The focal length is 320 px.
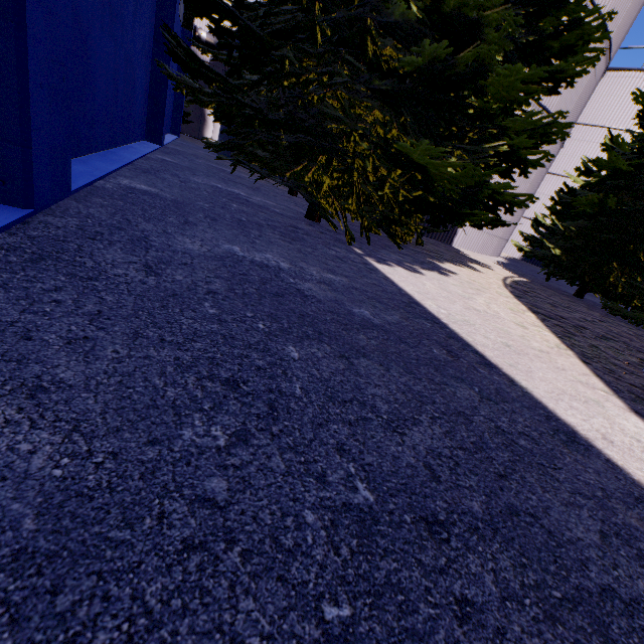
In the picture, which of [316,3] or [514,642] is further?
[316,3]

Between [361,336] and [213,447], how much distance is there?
1.62m

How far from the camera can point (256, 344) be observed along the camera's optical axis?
79.9 inches

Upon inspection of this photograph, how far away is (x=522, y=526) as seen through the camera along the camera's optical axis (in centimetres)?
143

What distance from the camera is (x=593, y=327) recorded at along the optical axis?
7.02m

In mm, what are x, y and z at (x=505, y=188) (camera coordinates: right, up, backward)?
(4092, 2971, -7176)

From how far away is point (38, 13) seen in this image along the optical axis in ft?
7.44

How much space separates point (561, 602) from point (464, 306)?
4040mm

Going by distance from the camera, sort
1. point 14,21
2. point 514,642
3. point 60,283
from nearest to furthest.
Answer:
point 514,642 → point 60,283 → point 14,21

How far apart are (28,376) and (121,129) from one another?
27.2 ft

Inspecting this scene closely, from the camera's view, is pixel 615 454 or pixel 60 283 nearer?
pixel 60 283

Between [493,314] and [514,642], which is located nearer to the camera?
[514,642]

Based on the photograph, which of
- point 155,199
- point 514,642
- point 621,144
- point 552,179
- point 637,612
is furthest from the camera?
point 552,179

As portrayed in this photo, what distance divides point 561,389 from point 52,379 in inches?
151

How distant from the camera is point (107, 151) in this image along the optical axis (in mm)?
6305

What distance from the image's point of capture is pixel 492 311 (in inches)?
202

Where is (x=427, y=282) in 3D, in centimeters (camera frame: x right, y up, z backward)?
(179, 68, -548)

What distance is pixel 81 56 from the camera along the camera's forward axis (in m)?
4.46

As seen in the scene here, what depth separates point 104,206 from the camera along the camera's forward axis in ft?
11.3

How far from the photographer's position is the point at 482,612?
1057 millimetres

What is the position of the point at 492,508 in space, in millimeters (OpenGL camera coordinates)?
(777, -851, -1468)

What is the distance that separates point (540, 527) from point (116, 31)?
8.97 m

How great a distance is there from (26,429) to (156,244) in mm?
2239
